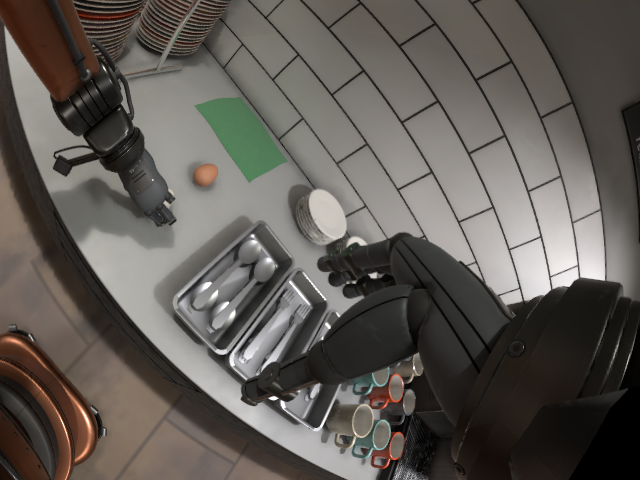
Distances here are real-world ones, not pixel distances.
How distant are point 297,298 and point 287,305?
0.159 ft

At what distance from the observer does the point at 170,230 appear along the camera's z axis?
414mm

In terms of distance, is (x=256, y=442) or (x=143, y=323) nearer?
(x=143, y=323)

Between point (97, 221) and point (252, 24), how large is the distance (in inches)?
25.32

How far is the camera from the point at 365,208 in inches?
29.35

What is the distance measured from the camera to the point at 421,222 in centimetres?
69.6

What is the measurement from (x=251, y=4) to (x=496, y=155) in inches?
30.21

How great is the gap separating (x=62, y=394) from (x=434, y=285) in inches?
37.94

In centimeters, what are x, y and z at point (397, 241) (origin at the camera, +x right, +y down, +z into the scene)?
(3.5, 0.1, 11.6)

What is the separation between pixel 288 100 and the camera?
65.6 centimetres

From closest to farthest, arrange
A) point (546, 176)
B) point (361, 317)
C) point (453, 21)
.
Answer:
point (361, 317)
point (453, 21)
point (546, 176)

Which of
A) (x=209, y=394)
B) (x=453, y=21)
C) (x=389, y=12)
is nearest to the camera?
(x=209, y=394)

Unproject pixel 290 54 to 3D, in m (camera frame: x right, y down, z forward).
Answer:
(-0.078, -0.488, 0.576)

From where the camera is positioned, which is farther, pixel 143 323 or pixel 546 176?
pixel 546 176

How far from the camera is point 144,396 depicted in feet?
2.728

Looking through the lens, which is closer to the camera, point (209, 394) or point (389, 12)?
point (209, 394)

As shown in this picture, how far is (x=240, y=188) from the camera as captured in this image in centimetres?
56.8

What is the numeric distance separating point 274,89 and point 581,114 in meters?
0.813

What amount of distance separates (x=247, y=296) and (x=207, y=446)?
1060mm

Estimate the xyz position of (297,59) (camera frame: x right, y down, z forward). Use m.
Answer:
(-0.059, -0.471, 0.579)

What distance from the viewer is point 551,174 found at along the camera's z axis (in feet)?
1.526

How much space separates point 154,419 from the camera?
0.813m

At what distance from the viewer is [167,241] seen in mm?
404
